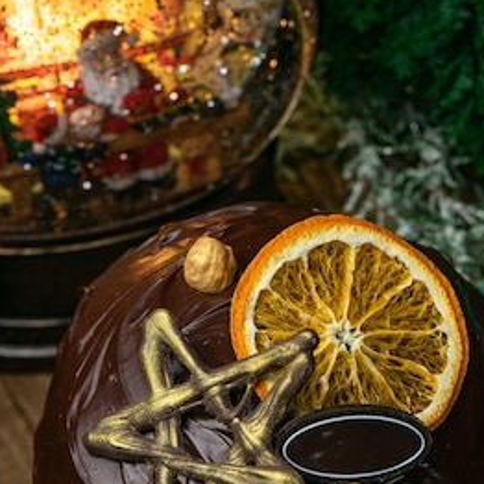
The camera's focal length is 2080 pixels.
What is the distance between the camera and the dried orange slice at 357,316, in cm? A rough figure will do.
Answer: It's 55 centimetres away.
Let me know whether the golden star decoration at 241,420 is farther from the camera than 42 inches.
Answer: no
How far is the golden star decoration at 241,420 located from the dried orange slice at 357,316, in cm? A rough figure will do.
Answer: Best guess: 4 centimetres.
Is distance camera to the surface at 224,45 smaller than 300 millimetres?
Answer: no
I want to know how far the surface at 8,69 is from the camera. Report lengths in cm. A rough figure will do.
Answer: Its depth is about 69 centimetres.
